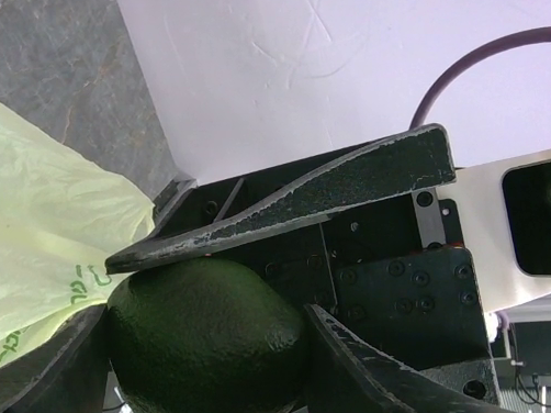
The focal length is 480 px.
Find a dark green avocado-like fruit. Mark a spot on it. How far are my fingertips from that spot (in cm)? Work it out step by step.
Where the fingertips would meet: pixel (206, 314), depth ≈ 14.9 cm
Dark green avocado-like fruit: pixel (206, 341), depth ≈ 11.9 cm
Forward = object depth - fingertip depth = 11.9 - 14.9 = -3.0 cm
Right of the fingertips ≈ 0.0 cm
Down from the fingertips ≈ 0.3 cm
Distance = sqrt(forward^2 + right^2 + down^2) = sqrt((-3.0)^2 + 0.0^2 + 0.3^2) = 3.0 cm
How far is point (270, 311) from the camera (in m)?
0.126
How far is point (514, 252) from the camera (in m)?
0.185
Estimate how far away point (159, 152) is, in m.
0.683
